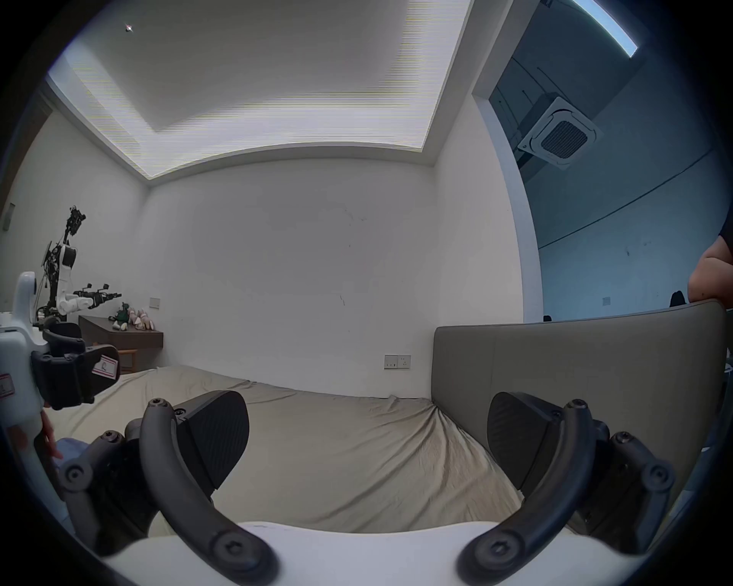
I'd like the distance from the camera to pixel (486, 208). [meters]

0.89 m.

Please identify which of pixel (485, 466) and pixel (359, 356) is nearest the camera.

Pixel (485, 466).

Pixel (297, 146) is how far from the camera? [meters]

1.48 m.

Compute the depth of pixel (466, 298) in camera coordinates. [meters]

1.10 m.

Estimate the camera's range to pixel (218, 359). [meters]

1.36 m.

